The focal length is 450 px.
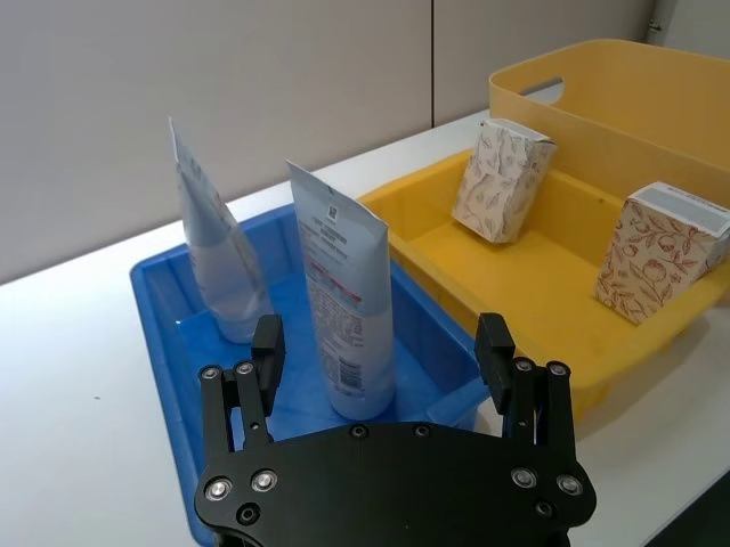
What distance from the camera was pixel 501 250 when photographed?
1.375ft

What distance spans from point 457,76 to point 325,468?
59.5 centimetres

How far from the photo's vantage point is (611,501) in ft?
0.848

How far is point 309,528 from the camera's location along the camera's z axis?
0.096m

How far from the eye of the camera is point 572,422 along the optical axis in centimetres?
13.5

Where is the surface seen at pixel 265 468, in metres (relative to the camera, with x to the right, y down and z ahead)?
(-0.024, 0.047, 0.108)

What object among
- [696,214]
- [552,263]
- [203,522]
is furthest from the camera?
[552,263]

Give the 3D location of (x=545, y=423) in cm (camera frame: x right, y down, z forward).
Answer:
(5.6, 4.6, 13.7)

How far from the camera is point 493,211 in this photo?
0.406m

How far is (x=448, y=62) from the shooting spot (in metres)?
0.572

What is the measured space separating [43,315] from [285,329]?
213 millimetres

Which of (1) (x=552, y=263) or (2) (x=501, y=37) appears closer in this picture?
(1) (x=552, y=263)

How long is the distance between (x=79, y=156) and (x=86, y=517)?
293mm

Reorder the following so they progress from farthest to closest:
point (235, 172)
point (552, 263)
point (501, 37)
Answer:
point (501, 37), point (235, 172), point (552, 263)

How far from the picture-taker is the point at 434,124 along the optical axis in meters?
0.639

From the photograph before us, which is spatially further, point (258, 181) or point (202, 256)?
point (258, 181)

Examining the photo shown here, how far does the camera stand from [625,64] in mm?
479

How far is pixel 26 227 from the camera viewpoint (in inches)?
15.71

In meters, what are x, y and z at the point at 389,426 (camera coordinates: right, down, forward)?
(0.007, 0.041, 0.120)

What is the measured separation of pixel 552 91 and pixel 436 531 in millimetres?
730

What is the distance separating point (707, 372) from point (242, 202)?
44.5cm

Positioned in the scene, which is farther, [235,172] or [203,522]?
[235,172]

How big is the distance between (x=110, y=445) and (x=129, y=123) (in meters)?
0.273
